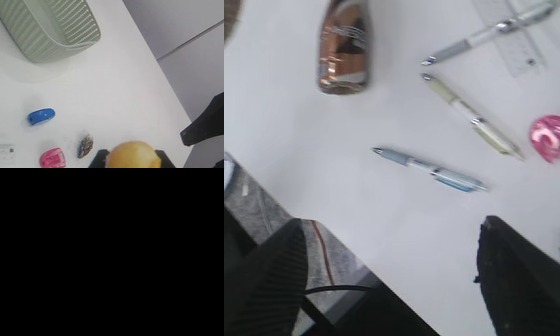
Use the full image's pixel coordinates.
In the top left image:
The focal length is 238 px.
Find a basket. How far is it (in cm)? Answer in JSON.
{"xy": [44, 40], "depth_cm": 39.8}
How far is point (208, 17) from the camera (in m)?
0.834
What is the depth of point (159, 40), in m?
0.950
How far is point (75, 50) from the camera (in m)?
0.461
